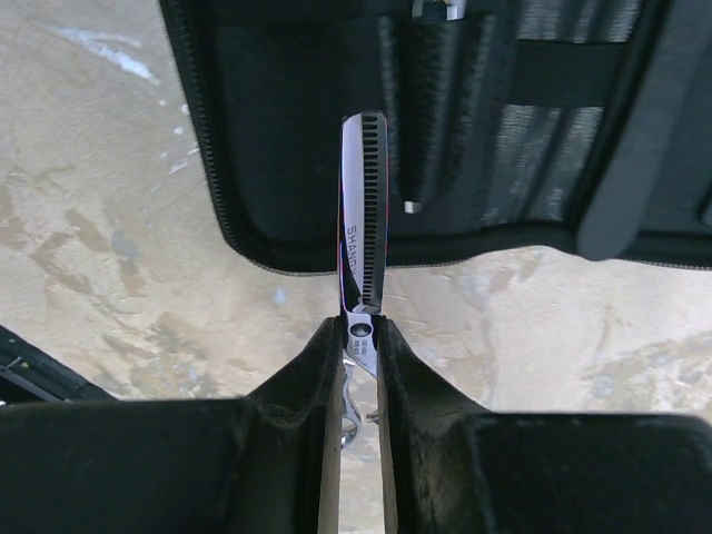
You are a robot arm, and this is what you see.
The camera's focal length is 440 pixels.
- What is the distance between the camera and the toothed scissors at (363, 201), in millimetres?
- 112 mm
- Quick one: depth of the point at (562, 391), in millimetres?
- 248 mm
- Camera-to-point at (144, 23) range, in millimetres?
- 116 mm
- Tell me if the point at (369, 471) is farther away than the point at (492, 131). (Y/N)
- Y
- depth from camera for the point at (680, 219)
(in millimetres)
- 155 mm
- Estimate depth: the point at (574, 145). (in millimetres)
- 142 mm
